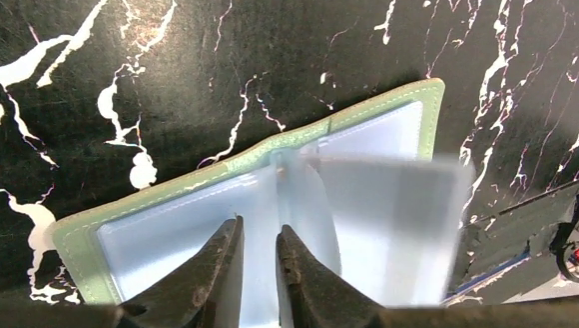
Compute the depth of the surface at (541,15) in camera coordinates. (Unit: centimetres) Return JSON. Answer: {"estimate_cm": 21.2}
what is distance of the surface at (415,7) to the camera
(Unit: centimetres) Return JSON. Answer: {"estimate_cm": 16.5}
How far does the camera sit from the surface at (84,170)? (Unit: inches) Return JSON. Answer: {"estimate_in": 4.9}
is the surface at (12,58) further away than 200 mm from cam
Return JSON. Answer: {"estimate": false}
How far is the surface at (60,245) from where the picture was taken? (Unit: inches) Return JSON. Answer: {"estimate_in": 5.1}
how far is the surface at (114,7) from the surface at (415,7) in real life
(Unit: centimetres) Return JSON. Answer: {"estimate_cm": 10.9}
